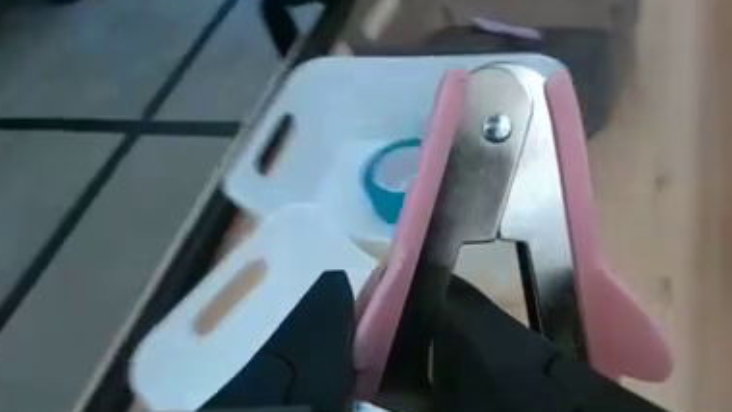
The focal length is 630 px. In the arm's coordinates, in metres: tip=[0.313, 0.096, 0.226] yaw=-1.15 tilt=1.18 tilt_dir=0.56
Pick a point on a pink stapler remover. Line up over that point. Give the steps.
Pink stapler remover: pixel (499, 205)
Spot straight below the gripper: (402, 300)
Error right in the picture ~ 0.020 m
Error up in the picture ~ 0.005 m
Picture right, in the arm's axes = (cos(yaw), sin(yaw)) = (cos(-1.15), sin(-1.15)) = (0.408, -0.913)
Picture up, in the arm's axes = (-sin(yaw), cos(yaw)) = (0.913, 0.408)
Move = error right * picture right + error up * picture up = 0.020 * (0.408, -0.913) + 0.005 * (0.913, 0.408) = (0.013, -0.016) m
Goal = tip + move = (0.313, 0.096) + (0.013, -0.016) = (0.326, 0.080) m
Distance to move = sqrt(0.013**2 + (-0.016)**2) = 0.021 m
Lined up already (within 0.02 m)? 0.021 >= 0.02, so no
